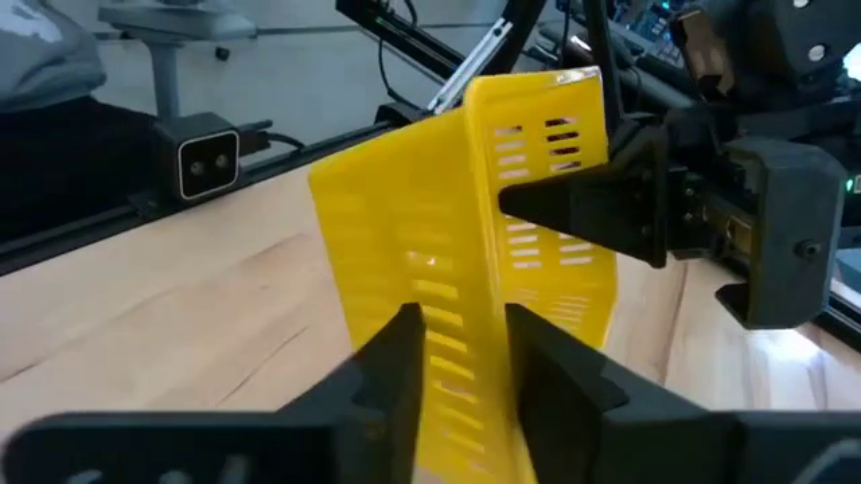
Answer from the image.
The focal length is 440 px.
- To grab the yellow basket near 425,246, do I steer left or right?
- left
